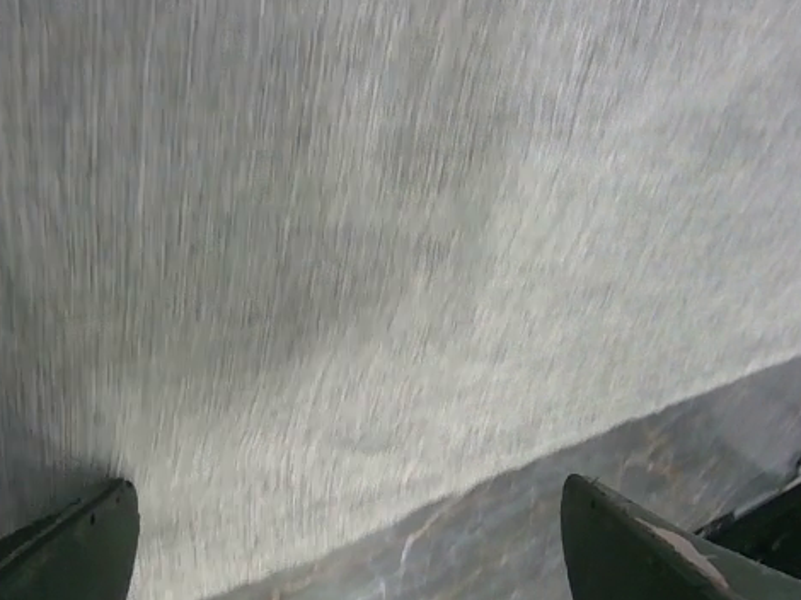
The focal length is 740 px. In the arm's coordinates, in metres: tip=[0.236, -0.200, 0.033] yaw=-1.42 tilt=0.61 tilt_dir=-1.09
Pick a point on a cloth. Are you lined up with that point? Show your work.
Cloth: at (280, 249)
Spot straight below the gripper: (279, 418)
Offset right in the picture: about 0.003 m
Offset up in the picture: about 0.043 m
Picture right, in the arm's axes = (cos(yaw), sin(yaw)) = (cos(-1.42), sin(-1.42)) = (0.150, -0.989)
Picture up, in the arm's axes = (-sin(yaw), cos(yaw)) = (0.989, 0.150)
Move = offset right * picture right + offset up * picture up = 0.003 * (0.150, -0.989) + 0.043 * (0.989, 0.150) = (0.043, 0.003) m
New position = tip + move = (0.236, -0.200) + (0.043, 0.003) = (0.279, -0.197) m
Length of the move = sqrt(0.043^2 + 0.003^2) = 0.043 m
Lined up (within 0.02 m)? 0.043 >= 0.02, so no
